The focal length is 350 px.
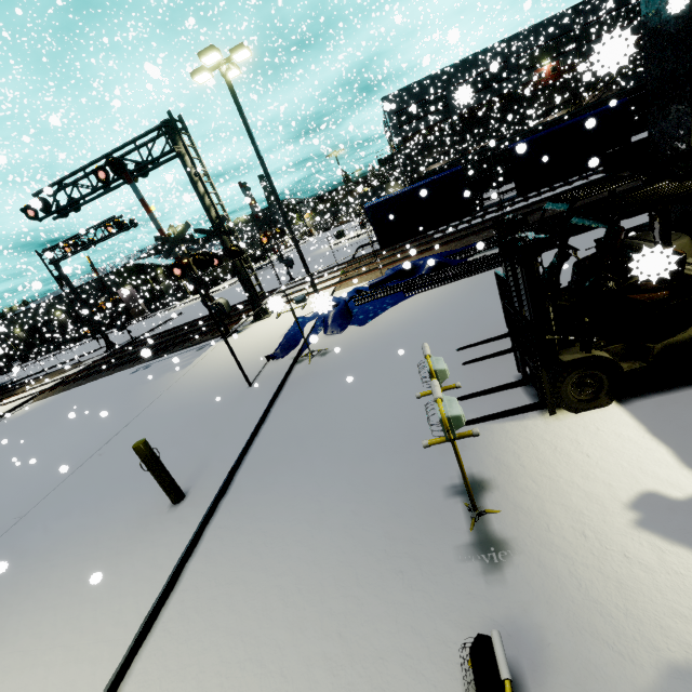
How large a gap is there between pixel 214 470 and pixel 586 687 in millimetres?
5290

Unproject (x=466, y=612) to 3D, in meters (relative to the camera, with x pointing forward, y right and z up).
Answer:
(2.82, 0.98, -2.18)

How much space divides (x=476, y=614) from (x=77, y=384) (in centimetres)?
2500

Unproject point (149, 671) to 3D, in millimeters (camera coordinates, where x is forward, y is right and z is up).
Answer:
(3338, -1893, -3145)

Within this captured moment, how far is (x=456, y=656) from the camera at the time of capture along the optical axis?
8.47 feet

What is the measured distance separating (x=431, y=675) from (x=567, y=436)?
279 cm

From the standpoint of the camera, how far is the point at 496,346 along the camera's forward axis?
21.3ft

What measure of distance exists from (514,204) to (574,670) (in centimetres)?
2105

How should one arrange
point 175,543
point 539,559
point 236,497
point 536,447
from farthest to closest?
point 236,497, point 175,543, point 536,447, point 539,559

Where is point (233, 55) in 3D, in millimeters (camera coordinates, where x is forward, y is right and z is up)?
(12938, -4225, 10855)

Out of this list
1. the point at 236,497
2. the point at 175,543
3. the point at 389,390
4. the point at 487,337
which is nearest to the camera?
the point at 175,543

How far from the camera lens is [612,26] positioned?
42.3m

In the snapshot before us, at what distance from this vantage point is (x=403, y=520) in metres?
3.81

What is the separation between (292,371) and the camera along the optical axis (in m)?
9.27

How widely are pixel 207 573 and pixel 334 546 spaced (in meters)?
1.66

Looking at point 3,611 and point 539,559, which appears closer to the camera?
point 539,559

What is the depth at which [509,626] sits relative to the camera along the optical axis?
8.66ft

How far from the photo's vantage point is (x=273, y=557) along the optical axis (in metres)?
4.02

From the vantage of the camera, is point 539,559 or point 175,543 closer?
point 539,559

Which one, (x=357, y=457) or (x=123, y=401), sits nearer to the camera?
(x=357, y=457)

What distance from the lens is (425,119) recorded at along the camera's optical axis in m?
48.0

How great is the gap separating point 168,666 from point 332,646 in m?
1.72

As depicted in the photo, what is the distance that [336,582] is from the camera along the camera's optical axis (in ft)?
11.3
